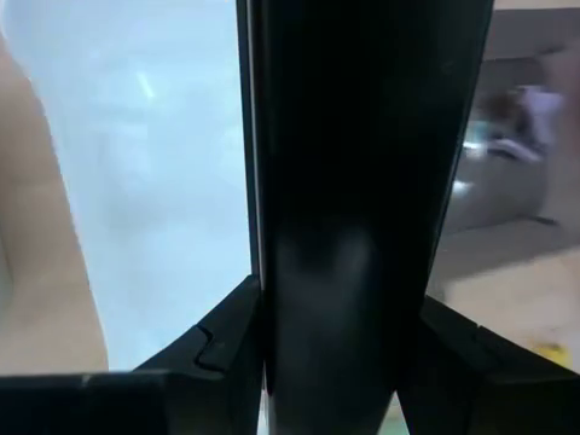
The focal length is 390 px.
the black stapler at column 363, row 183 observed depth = 6.3 centimeters
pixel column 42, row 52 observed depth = 19.0 centimeters
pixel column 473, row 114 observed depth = 27.5 centimeters
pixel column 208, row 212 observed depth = 22.9 centimeters
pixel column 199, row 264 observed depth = 23.2 centimeters
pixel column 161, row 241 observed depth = 22.3 centimeters
